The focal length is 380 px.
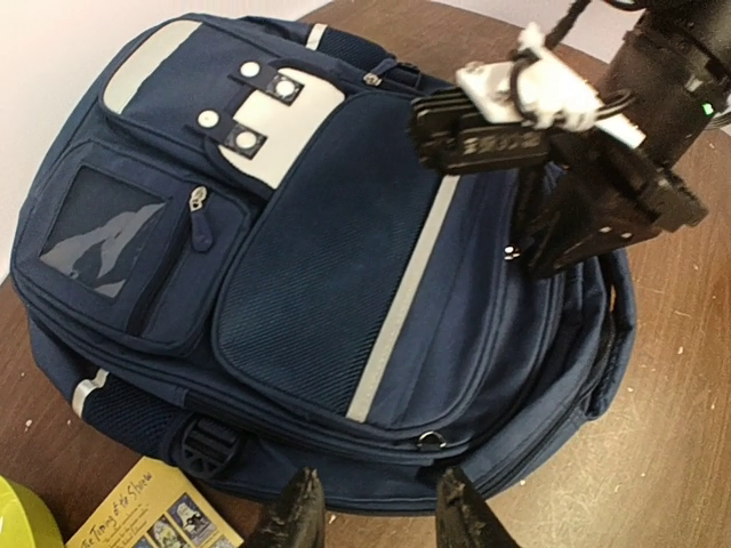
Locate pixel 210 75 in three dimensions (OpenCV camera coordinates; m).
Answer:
(-0.131, -0.166, 0.255)

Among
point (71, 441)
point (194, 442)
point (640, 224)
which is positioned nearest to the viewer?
point (640, 224)

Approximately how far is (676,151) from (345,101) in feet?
0.72

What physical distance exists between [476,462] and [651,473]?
6.03 inches

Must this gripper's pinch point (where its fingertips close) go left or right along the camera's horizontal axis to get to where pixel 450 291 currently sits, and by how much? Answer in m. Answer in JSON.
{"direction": "right", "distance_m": 0.038}

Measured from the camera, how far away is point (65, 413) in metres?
0.23

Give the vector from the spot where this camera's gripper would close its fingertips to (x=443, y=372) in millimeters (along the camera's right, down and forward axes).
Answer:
(32, -11, 86)

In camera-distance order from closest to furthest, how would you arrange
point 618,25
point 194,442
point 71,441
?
point 194,442 → point 71,441 → point 618,25

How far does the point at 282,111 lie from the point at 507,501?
0.30 metres

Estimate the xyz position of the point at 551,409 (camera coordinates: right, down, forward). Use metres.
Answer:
(0.086, 0.061, 0.169)

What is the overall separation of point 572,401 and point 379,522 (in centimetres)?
12.9

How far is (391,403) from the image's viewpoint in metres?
0.18

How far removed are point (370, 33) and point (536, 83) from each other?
0.42 meters

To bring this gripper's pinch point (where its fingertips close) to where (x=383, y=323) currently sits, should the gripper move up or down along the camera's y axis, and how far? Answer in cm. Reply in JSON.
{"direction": "up", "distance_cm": 3.4}

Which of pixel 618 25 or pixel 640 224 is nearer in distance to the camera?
pixel 640 224

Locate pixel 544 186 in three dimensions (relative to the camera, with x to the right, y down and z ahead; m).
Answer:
(0.094, -0.055, 0.195)

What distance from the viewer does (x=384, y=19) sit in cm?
46.1

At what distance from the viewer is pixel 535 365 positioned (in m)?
0.19

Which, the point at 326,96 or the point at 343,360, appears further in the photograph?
the point at 326,96

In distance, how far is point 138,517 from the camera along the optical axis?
190mm

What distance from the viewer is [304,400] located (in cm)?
17.8

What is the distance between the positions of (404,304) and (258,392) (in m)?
0.09

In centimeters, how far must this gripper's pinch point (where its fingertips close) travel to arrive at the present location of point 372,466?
9.1

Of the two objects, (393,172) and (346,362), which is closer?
(346,362)

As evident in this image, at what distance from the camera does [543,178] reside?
19.3cm

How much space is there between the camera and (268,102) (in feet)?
0.84

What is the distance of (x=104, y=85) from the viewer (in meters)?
0.24
